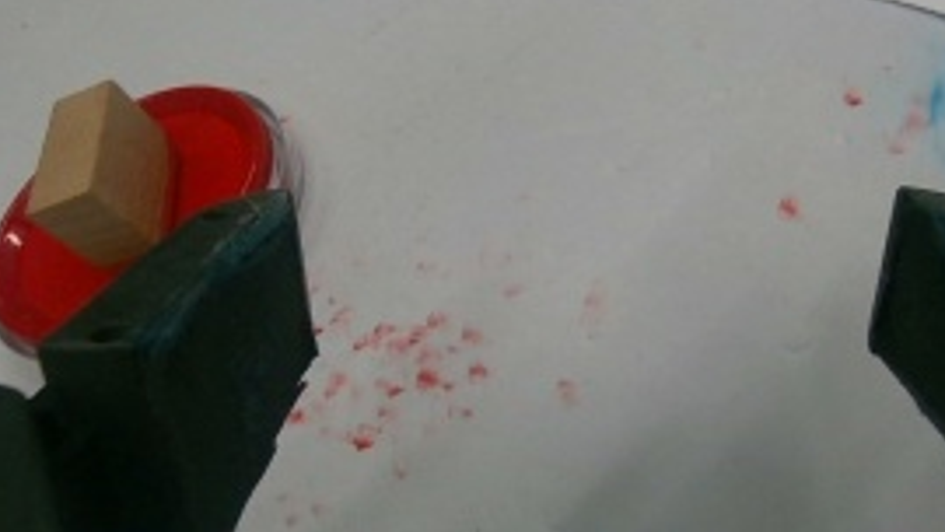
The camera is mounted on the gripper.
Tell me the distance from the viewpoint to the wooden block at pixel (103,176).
152 millimeters
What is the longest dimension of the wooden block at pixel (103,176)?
38 millimeters
